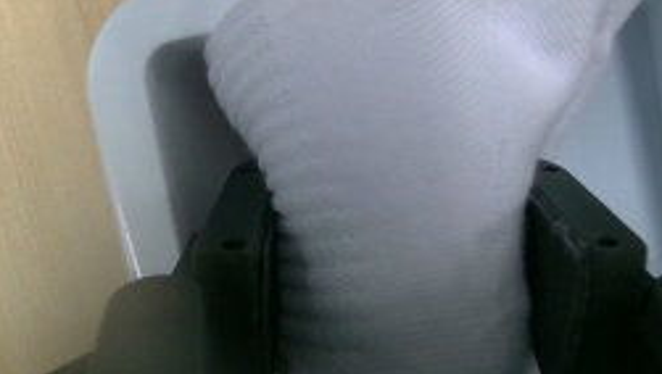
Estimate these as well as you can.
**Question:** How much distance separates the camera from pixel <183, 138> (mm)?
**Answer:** It's 82 millimeters away.

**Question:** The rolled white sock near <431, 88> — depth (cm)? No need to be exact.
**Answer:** Its depth is about 8 centimeters.

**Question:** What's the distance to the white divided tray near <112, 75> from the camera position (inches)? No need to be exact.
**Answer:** Roughly 3 inches.

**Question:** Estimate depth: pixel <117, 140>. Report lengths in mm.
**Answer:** Around 85 millimeters.

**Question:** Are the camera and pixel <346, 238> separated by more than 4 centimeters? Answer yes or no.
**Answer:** Yes

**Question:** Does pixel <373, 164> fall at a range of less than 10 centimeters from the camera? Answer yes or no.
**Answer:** Yes

